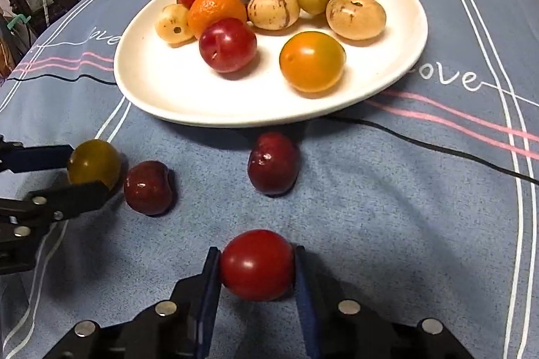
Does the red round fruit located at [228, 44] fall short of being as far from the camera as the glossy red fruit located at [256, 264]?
No
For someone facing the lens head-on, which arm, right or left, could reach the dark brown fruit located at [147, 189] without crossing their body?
Right
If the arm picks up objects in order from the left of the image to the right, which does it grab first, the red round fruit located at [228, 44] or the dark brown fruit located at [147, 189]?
The dark brown fruit
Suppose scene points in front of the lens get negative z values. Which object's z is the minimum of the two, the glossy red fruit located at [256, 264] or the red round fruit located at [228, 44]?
The red round fruit
